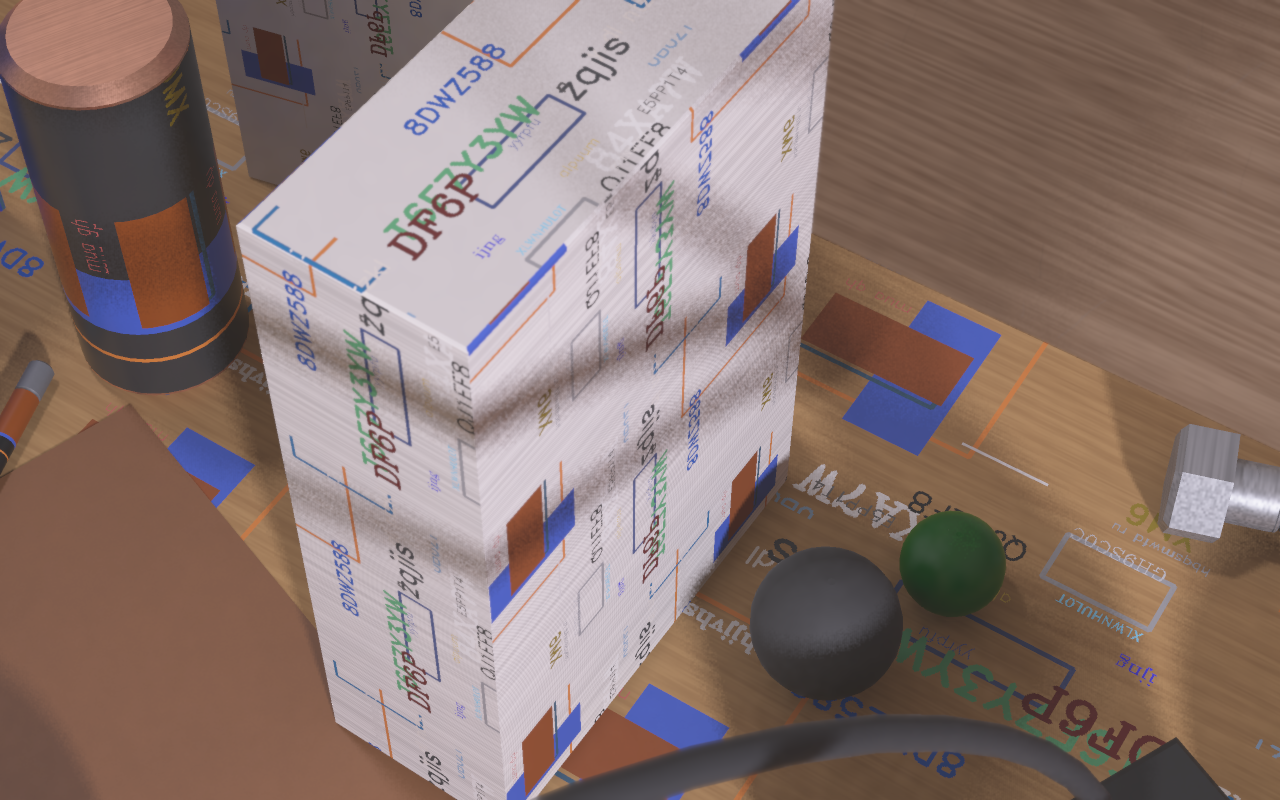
Along the camera's viewing axis, the can at [127, 186] is 64 cm out.
The distance of the surface at [943, 558] from the surface at [1120, 772] is about 11 cm.
The direct distance between the ball at [952, 563] and the can at [127, 186] works out to 25 cm.
From the lens, the ball at [952, 563] is about 65 cm away.
